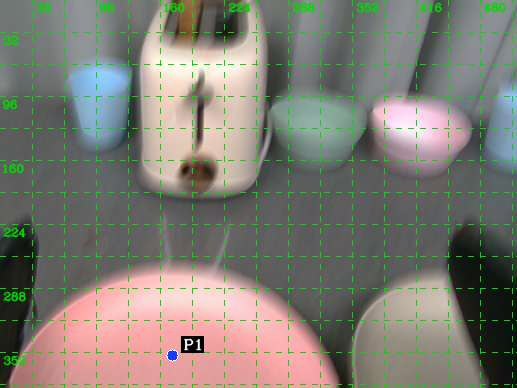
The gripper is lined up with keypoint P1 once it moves 0.026 metres to the left and 0.276 metres down.
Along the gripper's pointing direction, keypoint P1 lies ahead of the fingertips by 0.176 metres.
